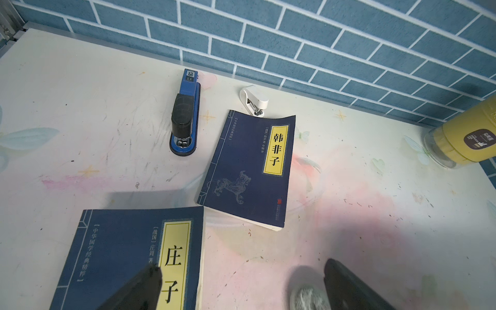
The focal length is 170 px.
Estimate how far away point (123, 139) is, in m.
0.268
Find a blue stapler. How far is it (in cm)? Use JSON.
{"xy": [186, 105], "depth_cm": 25.2}
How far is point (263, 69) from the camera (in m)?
0.407
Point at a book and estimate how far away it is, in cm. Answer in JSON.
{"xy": [247, 179], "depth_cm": 27.7}
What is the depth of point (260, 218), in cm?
25.2
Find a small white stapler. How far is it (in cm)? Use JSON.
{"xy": [254, 99], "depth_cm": 32.6}
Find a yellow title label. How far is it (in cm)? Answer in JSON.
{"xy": [276, 150], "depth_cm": 29.7}
